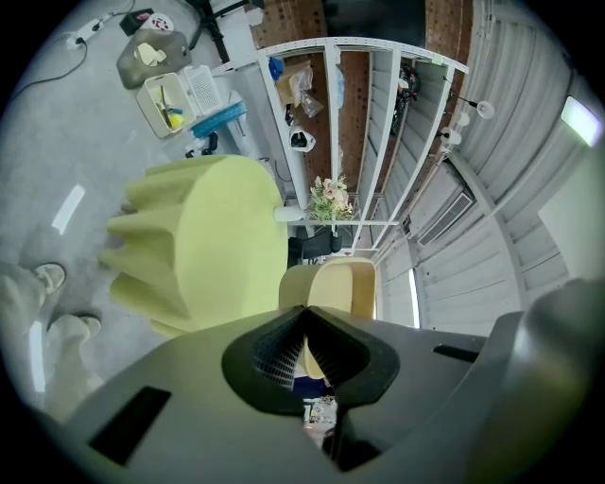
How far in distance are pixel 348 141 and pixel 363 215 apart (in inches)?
42.25

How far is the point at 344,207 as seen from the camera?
52.1 centimetres

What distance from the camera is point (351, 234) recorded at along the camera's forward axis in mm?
3286

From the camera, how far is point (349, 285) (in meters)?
0.20

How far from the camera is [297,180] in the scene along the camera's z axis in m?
1.58

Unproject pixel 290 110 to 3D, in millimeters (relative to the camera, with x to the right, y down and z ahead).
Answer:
(-117, -1214, 1061)

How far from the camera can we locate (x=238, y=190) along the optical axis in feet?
1.20

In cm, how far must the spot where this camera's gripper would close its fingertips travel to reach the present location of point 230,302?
31.4

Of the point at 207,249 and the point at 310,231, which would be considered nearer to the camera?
the point at 207,249

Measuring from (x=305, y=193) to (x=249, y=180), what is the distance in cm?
185.1

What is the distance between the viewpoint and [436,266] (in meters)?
2.14

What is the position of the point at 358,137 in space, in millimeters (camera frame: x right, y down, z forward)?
(742, -1376, 1606)

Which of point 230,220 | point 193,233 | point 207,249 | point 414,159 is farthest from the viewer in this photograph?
point 414,159

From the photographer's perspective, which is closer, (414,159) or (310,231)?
(414,159)

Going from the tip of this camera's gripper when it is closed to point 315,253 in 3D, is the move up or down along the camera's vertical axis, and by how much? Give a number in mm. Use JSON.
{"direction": "down", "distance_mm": 163}

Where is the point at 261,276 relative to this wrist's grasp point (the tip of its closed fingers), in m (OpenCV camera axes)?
(-0.162, 0.081, 0.398)

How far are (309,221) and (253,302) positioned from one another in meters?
1.96

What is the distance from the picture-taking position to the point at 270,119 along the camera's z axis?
4.734ft

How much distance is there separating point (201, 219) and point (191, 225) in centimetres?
2.8

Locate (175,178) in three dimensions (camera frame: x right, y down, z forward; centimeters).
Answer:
(-28.9, -14.1, 24.5)

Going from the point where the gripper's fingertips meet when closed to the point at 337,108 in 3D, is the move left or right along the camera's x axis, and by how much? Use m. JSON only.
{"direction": "right", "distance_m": 0.261}

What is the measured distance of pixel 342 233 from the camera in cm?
334.6

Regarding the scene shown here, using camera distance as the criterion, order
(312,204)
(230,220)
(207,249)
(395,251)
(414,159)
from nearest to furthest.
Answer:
(207,249), (230,220), (312,204), (414,159), (395,251)

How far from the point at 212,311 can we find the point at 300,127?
161.1cm

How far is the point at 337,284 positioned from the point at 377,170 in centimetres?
156.8

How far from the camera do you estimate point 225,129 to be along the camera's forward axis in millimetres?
1108

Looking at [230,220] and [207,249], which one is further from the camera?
[230,220]
